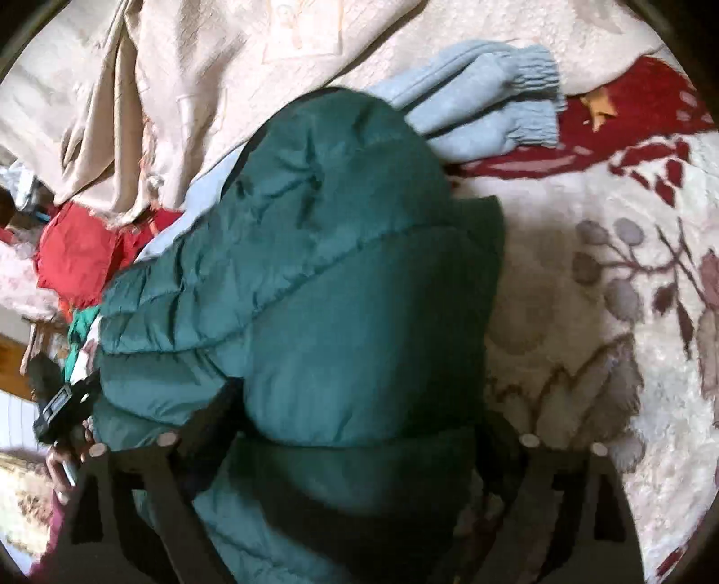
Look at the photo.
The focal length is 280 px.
Give me the depth of the beige bedspread seen at column 225, row 90. In millimeters, please.
It's 274 millimeters away.
is the spot at column 350, row 457 further away than 110 millimeters from cam
Return a boolean.
False
what is distance between the spot at column 350, row 457 and the beige bedspread seen at column 225, row 90
In millimeters, please.
About 443 millimeters.
Depth to the spot at column 143, row 410, please. In millimeters, please.
It's 138 millimeters away.
What depth does the camera see the spot at column 344, row 433 at in millimeters?
Looks like 68 millimeters.
i need the depth for the spot at column 243, row 407
In millimeters, please.
It's roughly 96 millimeters from the lens.
Find the distance between the spot at column 262, row 443 and the camera. In millimeters, please.
Maybe 84 millimeters.
Judge whether the spot at column 375, row 154 lies more than 60 millimeters away from the camera. Return a boolean.
True
